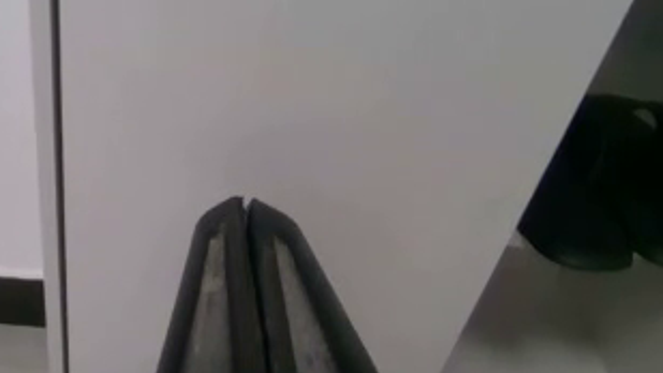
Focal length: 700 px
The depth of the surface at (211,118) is 26.6 centimeters.
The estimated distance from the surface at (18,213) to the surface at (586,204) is 41.4 centimeters.
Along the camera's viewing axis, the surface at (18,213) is 54.5 centimeters out.
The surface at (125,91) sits 25.1 centimeters from the camera.
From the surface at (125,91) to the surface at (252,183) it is 6.5 centimeters.
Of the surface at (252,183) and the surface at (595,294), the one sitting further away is the surface at (595,294).
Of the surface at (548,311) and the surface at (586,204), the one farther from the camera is the surface at (548,311).
